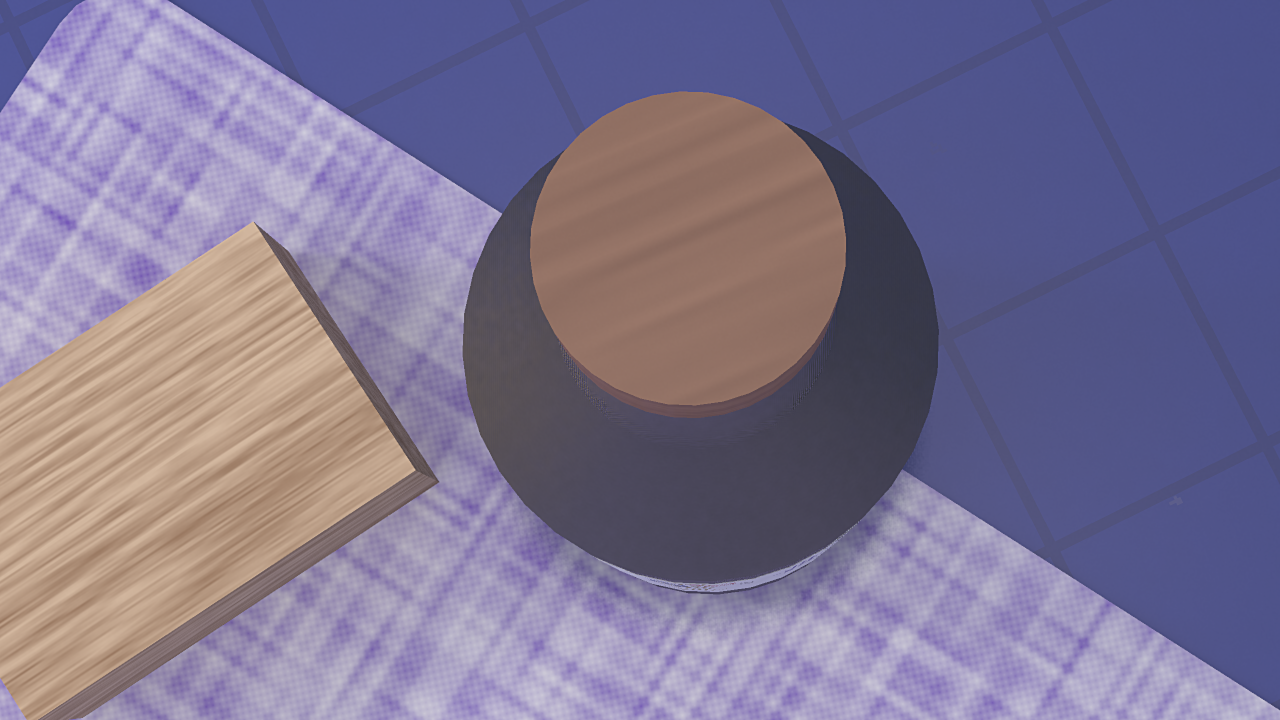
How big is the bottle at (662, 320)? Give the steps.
Actual size: about 5.9 cm
Edges: (499, 218), (901, 469)
Size in pixels = sqrt((901 - 499)^2 + (469 - 218)^2) = 474 px
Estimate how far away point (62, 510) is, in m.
0.476
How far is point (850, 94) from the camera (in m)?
0.518
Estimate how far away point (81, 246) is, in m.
0.519
